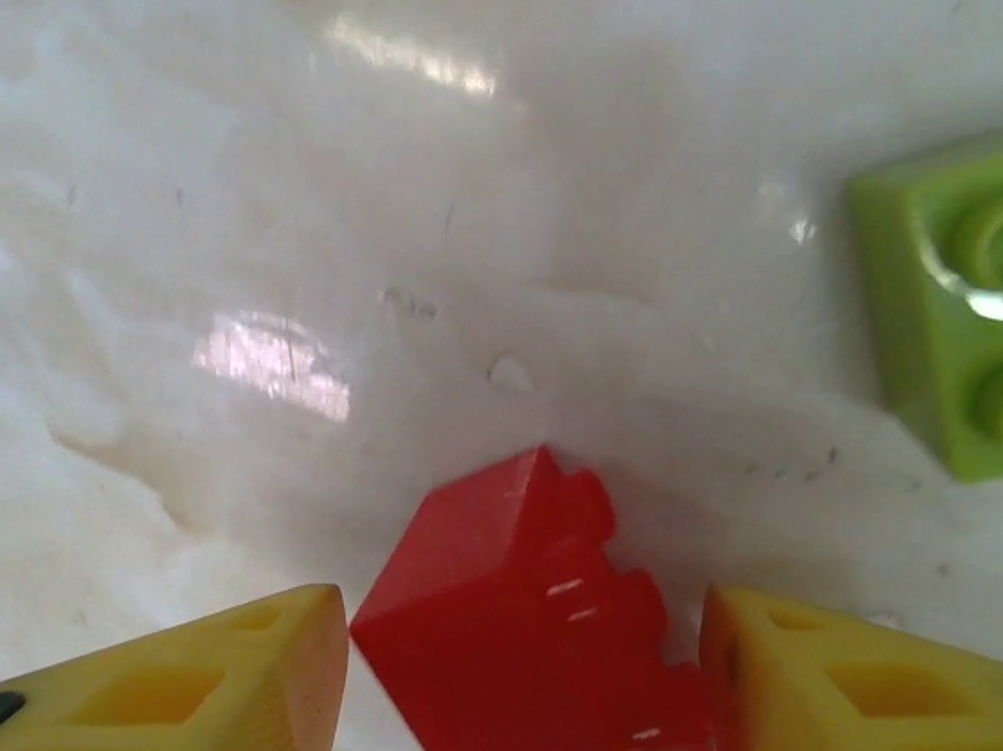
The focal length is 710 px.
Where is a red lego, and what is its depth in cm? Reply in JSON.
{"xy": [501, 633], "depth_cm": 7.1}
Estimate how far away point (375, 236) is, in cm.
9.2
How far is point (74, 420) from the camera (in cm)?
10.8
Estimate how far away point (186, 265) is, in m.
0.10
